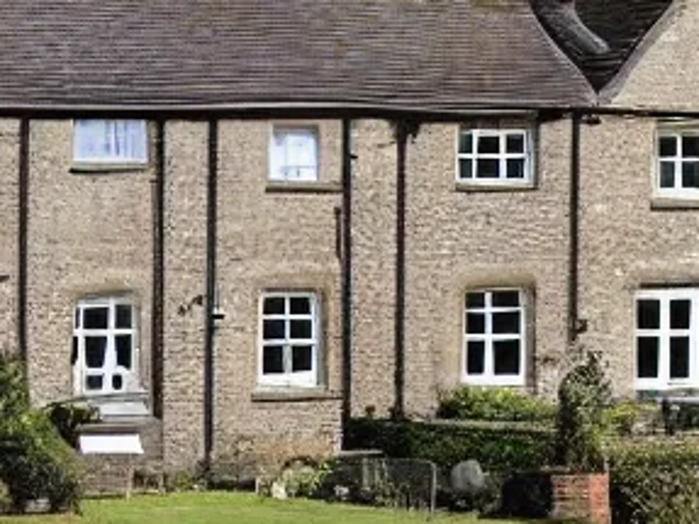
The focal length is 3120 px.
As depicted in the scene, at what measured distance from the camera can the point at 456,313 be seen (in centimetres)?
4455

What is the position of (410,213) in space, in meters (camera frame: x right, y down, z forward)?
(0.86, -0.69, 44.35)

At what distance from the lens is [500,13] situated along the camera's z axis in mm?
46832

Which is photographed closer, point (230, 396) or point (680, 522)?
point (680, 522)

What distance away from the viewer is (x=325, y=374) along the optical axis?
1730 inches

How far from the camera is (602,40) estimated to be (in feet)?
153

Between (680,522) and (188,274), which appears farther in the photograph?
(188,274)

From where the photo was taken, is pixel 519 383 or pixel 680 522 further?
pixel 519 383

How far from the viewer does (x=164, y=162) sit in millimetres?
43295

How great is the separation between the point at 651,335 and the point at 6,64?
10215 mm

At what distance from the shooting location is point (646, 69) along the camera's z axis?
150ft

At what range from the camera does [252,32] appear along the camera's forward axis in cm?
4502

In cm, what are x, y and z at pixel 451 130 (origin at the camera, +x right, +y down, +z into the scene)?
(145, -187, 4463)

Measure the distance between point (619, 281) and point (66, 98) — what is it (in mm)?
8597

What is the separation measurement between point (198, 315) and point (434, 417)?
3.65 m

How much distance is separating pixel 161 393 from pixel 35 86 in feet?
15.0

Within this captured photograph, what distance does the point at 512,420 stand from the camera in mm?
42997

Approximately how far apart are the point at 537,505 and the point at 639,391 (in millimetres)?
8633

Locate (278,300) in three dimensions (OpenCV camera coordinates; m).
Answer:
(-0.99, 0.55, 43.93)

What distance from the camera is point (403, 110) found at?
44.0 metres

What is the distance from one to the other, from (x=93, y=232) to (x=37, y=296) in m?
1.20
